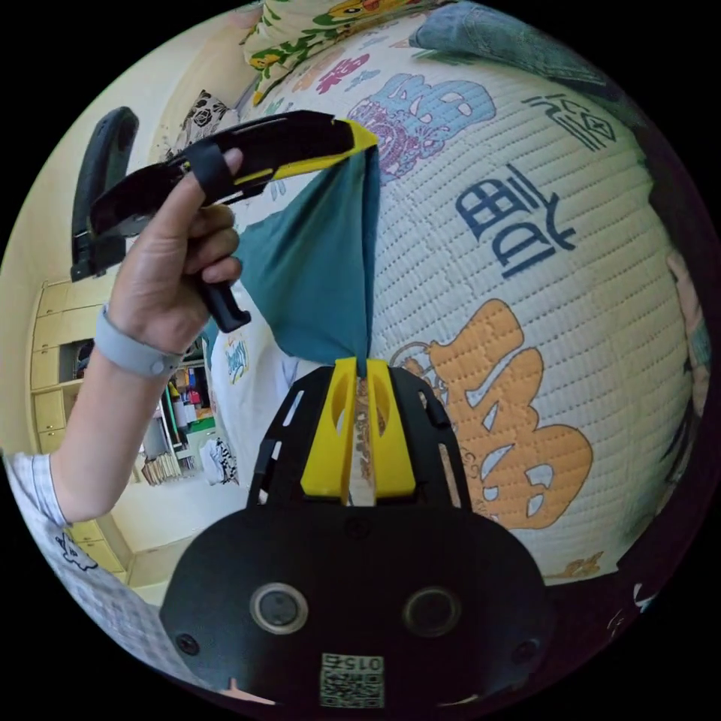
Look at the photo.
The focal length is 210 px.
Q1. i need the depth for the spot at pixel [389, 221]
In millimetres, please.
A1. around 137 millimetres

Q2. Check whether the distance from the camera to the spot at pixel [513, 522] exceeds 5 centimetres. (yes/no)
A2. yes

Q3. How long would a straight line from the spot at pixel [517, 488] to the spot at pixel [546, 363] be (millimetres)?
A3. around 83 millimetres

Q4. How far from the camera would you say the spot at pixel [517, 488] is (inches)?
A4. around 4 inches

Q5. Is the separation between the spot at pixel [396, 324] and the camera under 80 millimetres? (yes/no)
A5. no

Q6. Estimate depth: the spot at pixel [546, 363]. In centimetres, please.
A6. around 9 centimetres

